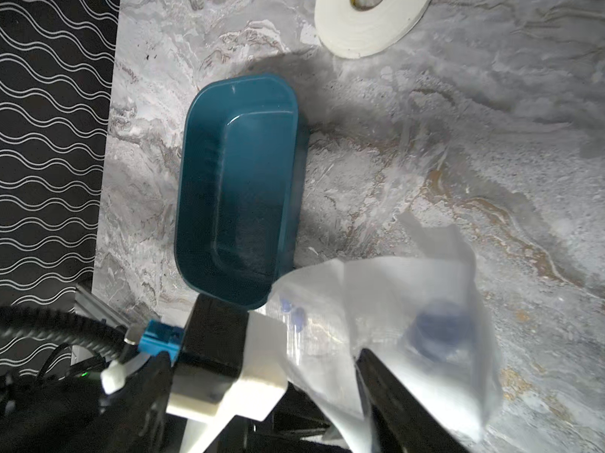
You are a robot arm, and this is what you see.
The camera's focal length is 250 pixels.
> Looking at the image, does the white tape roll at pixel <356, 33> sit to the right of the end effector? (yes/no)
yes
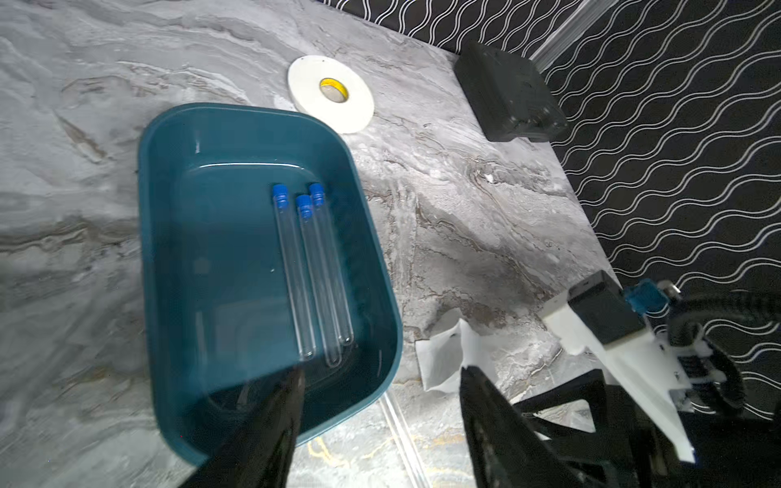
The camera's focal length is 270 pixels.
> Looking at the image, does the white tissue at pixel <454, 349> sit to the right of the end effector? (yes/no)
yes
